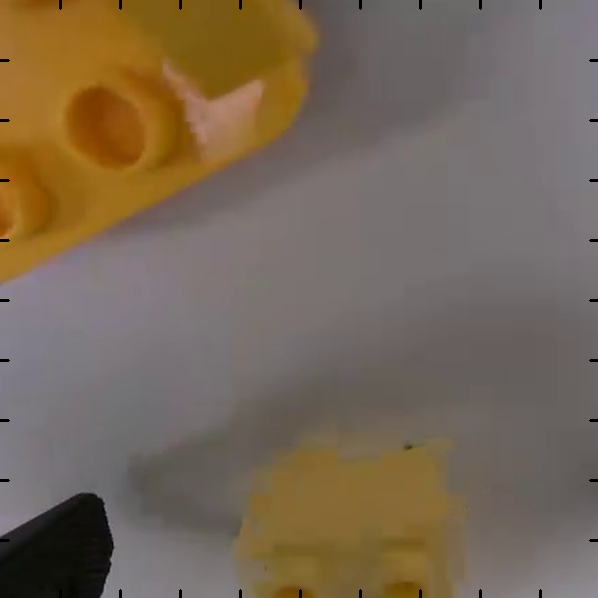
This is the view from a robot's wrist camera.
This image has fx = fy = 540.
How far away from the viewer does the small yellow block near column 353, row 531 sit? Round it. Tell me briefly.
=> I'd estimate 8 centimetres.
